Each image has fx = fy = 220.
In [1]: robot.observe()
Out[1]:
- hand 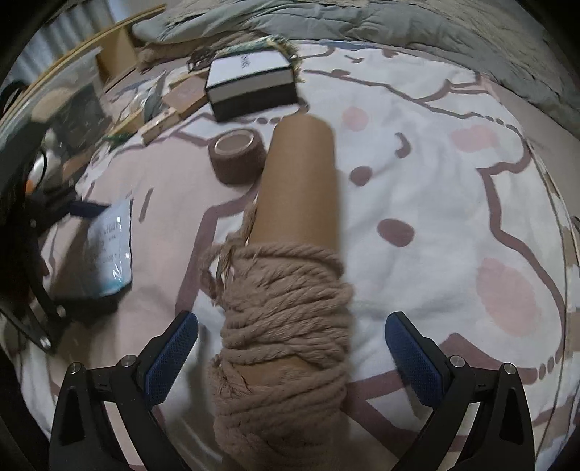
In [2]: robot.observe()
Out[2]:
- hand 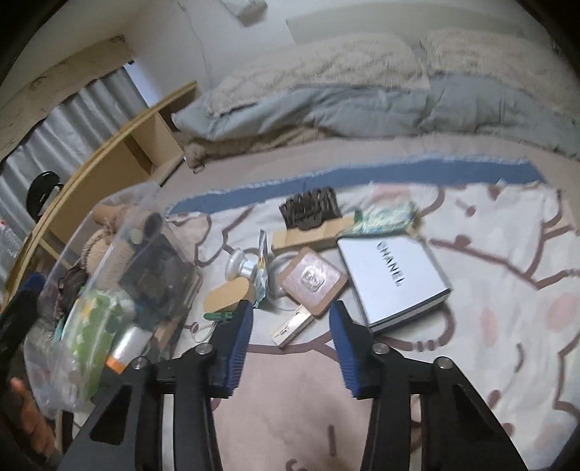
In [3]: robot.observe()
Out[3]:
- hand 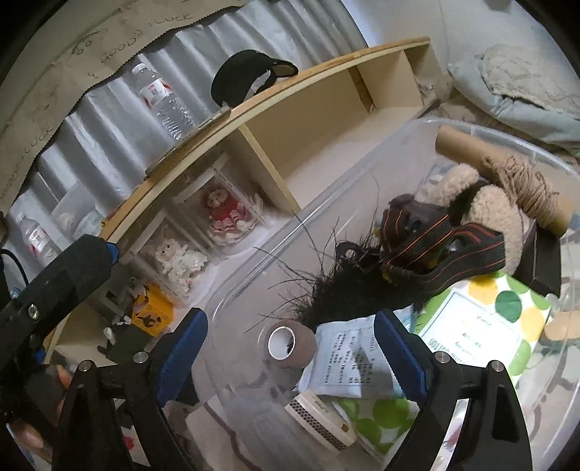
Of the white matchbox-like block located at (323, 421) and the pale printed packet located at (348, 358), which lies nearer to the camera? white matchbox-like block
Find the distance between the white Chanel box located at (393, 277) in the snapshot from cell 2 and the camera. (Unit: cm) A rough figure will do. 21
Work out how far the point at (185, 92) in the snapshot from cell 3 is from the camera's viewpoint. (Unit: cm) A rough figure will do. 51
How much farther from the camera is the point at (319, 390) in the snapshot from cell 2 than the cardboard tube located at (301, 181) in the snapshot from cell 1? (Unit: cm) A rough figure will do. 10
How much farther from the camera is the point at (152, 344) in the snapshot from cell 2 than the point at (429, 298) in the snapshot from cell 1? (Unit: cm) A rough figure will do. 17
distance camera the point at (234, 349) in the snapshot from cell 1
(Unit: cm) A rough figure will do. 8
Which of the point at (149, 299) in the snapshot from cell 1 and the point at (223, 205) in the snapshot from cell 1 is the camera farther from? point at (223, 205) in the snapshot from cell 1
